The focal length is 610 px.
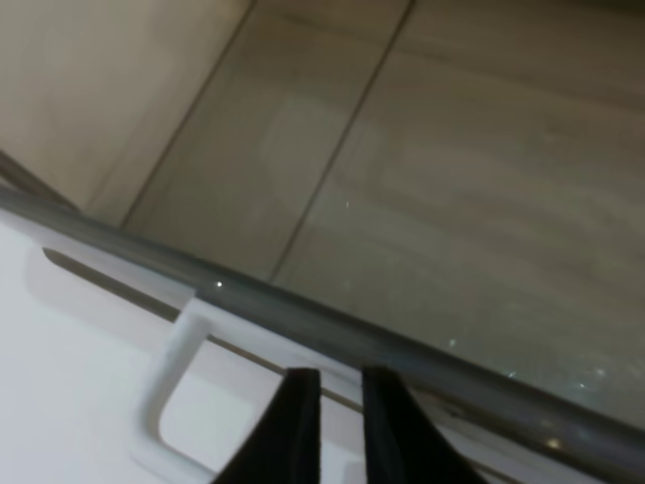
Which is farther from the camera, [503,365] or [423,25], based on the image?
[423,25]

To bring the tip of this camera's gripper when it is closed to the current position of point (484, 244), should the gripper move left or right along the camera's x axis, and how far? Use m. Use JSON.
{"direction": "right", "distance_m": 0.052}

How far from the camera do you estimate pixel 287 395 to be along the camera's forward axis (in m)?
0.099

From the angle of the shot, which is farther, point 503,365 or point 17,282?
point 17,282

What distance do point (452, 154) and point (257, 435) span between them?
0.163 metres

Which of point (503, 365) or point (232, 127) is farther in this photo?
point (232, 127)

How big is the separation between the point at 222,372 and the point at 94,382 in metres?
0.049

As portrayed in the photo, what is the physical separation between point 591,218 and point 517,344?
0.163ft

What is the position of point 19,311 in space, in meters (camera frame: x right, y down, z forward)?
(-0.119, 0.026, 0.244)

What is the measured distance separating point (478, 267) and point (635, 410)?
0.205 ft

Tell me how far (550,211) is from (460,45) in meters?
0.079

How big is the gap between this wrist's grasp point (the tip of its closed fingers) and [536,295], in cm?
10.3

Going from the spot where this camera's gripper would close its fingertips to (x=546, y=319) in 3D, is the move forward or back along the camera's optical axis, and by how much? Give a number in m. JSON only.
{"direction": "forward", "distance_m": 0.075}

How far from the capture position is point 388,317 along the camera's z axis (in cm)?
20.7

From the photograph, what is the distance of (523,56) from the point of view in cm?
23.3

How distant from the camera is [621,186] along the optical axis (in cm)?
20.4

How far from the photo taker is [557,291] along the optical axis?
197mm

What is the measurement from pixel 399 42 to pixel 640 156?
102 mm

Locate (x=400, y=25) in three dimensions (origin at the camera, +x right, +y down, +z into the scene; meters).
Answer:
(0.033, -0.091, 0.254)

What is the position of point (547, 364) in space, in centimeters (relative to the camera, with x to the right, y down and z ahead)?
(7.0, 3.7, 18.9)

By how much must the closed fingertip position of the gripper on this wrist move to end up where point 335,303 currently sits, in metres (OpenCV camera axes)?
(0.001, -0.010, 0.095)

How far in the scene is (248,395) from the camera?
0.207 m

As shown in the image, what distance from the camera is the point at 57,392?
22.5cm

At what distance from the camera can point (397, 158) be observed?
0.230 meters

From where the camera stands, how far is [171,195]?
9.90 inches
